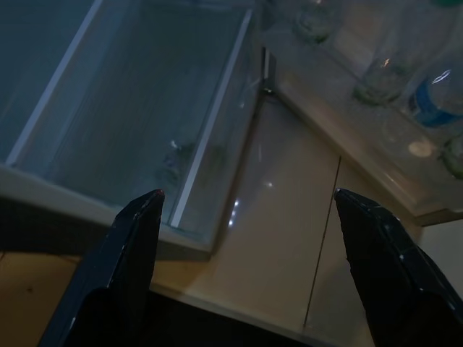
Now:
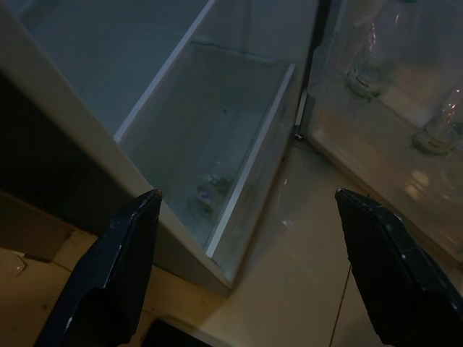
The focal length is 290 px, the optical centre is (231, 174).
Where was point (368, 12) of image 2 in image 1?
out of view
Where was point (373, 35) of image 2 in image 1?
out of view
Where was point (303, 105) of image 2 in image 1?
[268, 55]
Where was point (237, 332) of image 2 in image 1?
[222, 292]
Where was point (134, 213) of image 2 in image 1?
on the gripper
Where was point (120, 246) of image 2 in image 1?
on the gripper
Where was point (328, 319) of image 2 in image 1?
[308, 269]
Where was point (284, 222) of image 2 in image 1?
[260, 181]
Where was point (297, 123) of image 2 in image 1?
[266, 76]
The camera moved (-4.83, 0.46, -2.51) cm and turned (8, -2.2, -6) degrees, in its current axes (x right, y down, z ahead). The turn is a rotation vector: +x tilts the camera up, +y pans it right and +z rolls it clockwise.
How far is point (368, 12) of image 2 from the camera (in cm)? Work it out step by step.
In image 1: out of view, so can't triangulate
Estimated depth ≈ 42.5 cm
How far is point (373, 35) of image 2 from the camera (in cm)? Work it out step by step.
In image 1: out of view, so can't triangulate
Estimated depth ≈ 42.9 cm
